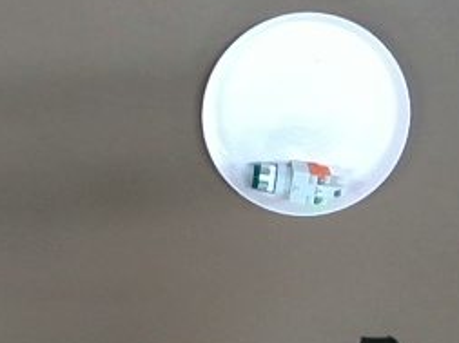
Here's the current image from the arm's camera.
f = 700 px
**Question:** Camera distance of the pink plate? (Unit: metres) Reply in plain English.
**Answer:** From the lens, the pink plate is about 0.633 metres away.

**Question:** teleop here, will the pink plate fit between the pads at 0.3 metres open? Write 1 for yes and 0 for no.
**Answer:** 1

